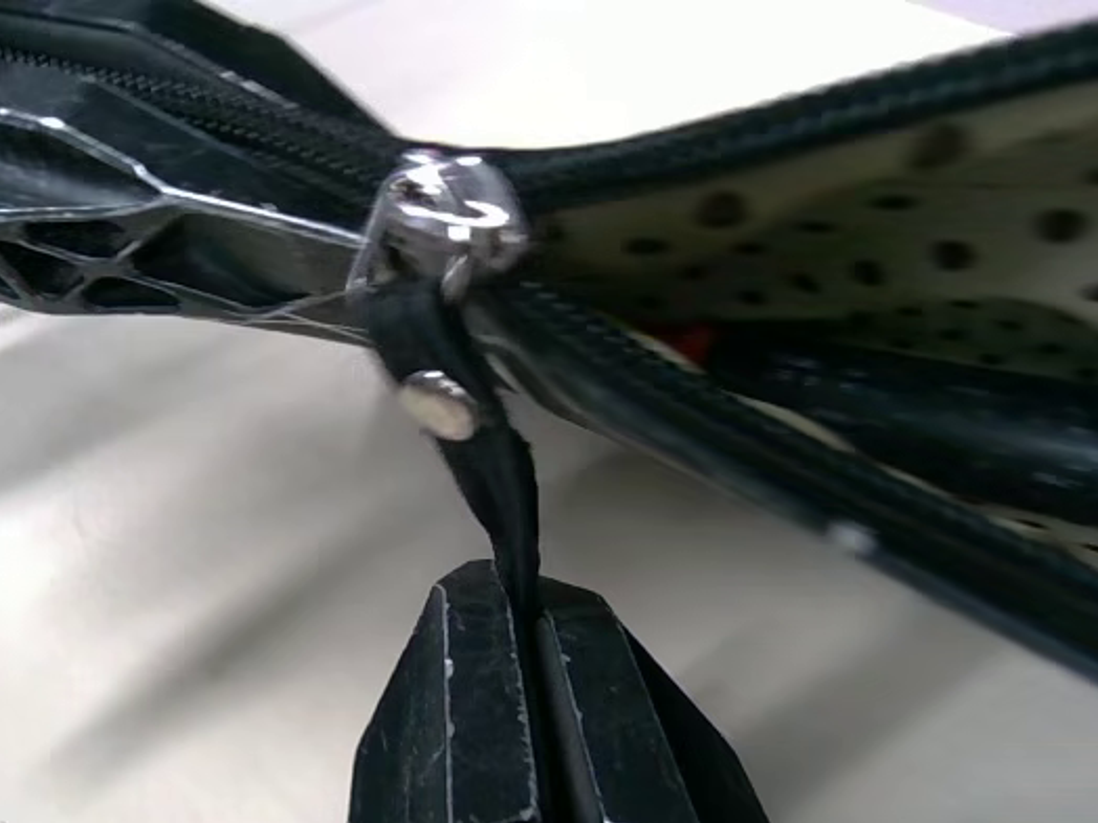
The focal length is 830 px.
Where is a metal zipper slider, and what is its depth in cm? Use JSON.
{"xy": [445, 218], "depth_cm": 6.2}
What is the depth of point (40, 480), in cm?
18.3
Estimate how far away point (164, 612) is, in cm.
15.5
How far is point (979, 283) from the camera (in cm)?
6.6
